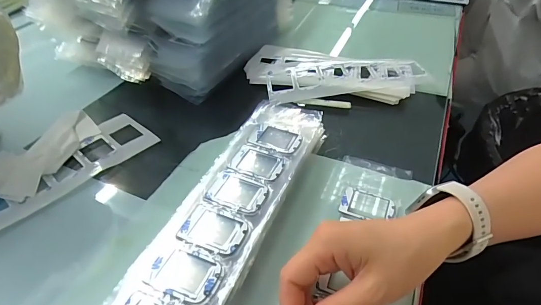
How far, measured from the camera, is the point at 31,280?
12.52 inches

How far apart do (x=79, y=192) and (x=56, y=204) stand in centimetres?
2.3

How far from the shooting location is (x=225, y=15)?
18.83 inches

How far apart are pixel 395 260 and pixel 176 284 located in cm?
15.5

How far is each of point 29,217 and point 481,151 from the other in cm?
84.9

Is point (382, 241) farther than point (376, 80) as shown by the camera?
No

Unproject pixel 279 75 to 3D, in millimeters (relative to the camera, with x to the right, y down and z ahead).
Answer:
(14, -113, 509)

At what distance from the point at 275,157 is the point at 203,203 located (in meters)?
0.08

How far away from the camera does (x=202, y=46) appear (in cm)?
45.4

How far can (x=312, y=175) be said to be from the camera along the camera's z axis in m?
0.38

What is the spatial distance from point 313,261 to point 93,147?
323 mm

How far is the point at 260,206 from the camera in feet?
1.00

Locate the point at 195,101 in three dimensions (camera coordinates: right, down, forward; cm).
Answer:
(-10.6, -7.2, 49.9)

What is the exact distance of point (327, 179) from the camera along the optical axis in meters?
0.38

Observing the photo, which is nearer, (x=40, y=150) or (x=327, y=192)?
(x=327, y=192)

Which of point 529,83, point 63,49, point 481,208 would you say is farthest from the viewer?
point 529,83

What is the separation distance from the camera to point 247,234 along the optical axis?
0.933 feet

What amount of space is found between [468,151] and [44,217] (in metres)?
0.81

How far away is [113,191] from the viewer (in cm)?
38.2

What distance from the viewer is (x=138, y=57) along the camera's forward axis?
47.7 centimetres

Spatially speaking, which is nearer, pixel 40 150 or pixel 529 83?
pixel 40 150

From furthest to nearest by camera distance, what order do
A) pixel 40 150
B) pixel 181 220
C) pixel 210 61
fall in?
1. pixel 210 61
2. pixel 40 150
3. pixel 181 220

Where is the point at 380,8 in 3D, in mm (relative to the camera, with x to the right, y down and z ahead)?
(229, -299, 715)
